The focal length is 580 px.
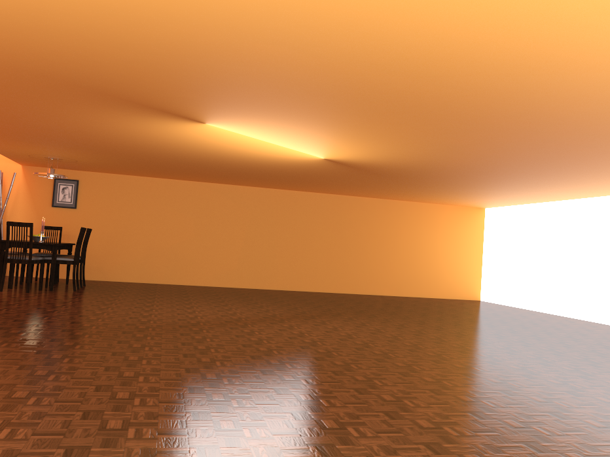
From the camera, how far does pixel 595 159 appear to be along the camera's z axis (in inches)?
208

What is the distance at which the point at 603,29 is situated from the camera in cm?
243

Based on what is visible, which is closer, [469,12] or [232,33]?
[469,12]

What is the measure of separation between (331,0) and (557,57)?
3.97ft

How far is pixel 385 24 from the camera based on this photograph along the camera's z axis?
8.33 ft

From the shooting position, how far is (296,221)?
9.96 metres

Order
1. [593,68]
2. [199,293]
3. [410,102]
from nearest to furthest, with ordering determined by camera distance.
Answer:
[593,68] → [410,102] → [199,293]

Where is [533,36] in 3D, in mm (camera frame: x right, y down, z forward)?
(1015, -851, 2565)

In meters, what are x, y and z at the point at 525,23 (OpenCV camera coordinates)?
(0.93, -0.86, 2.43)

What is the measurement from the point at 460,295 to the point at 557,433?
27.5ft

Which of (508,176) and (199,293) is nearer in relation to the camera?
(508,176)

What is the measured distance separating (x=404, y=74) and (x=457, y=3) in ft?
3.06

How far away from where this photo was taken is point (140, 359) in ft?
11.1

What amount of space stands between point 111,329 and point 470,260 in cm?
774

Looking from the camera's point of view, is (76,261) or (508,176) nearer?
(508,176)

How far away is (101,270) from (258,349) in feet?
19.6

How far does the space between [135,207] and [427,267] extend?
204 inches

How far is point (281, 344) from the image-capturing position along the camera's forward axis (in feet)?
14.0

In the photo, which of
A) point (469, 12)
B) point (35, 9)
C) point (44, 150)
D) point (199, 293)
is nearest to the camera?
point (469, 12)

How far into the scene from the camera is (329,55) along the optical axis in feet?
9.80

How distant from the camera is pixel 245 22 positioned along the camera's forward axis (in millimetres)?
2628

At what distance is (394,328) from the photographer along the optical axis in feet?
18.6

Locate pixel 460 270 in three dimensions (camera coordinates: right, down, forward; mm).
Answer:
(2854, 769, 10660)
